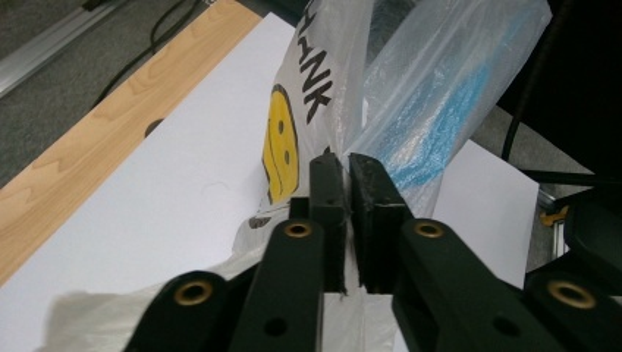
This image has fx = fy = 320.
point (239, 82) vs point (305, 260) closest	point (305, 260)
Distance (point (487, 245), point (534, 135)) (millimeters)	1354
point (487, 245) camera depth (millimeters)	430
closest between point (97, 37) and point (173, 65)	point (173, 65)
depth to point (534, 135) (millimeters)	1480
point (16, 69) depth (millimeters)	984
